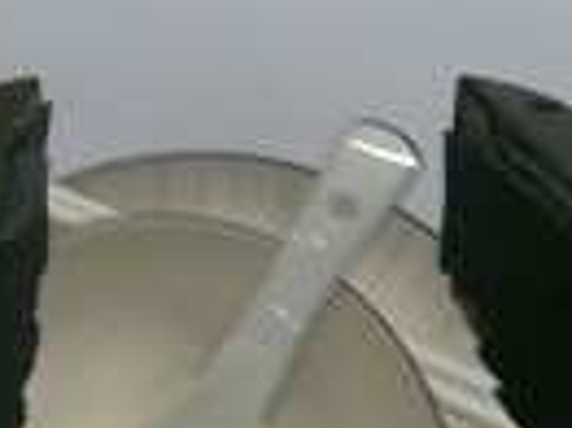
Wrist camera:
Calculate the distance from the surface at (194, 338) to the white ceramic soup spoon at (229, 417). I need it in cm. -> 3.2
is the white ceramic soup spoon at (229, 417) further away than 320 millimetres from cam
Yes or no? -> No.
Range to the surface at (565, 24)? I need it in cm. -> 35.8
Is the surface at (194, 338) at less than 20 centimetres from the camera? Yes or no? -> No.
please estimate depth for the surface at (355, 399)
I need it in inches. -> 8.7
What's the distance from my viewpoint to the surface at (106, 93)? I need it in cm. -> 31.9
